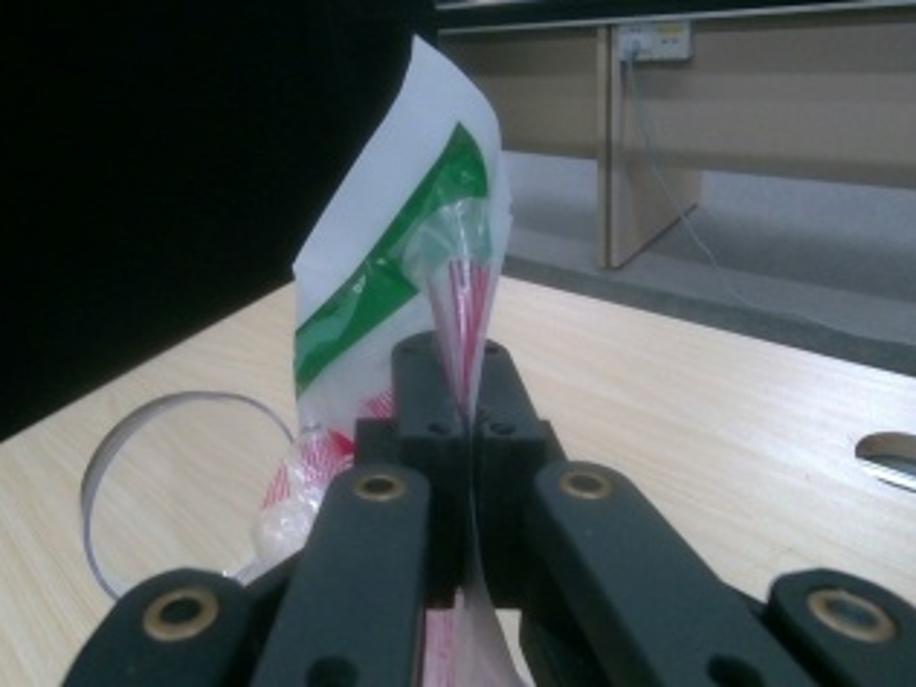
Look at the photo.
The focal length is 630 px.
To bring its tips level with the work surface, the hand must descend 22.5 cm.
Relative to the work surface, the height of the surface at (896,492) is 0.0 cm.
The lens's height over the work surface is 29.0 cm.
